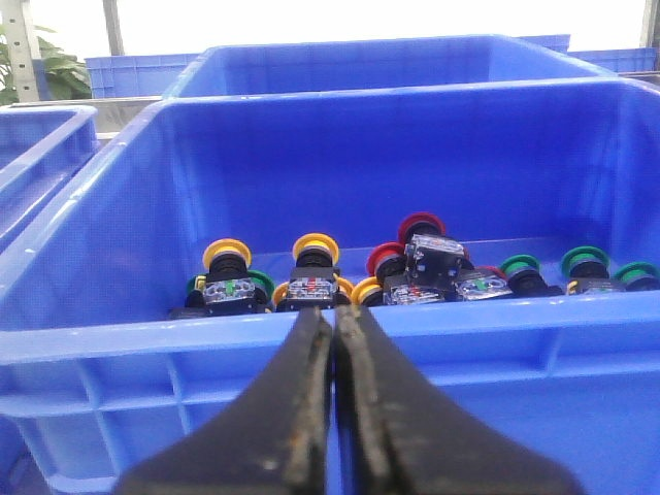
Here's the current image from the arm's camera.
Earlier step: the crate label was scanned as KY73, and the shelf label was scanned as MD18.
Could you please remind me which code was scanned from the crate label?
The crate label was scanned as KY73.
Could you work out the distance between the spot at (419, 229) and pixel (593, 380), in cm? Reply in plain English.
approx 21.4 cm
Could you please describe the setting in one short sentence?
Large plastic crates are gathered together in a bright space, with some green leaves visible in the background.
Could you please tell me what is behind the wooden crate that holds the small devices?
The crate is plastic, not wood; another blue crate is behind it.
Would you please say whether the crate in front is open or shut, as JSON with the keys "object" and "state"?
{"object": "crate", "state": "open"}
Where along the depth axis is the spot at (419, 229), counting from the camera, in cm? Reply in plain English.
It's 39.5 cm away.
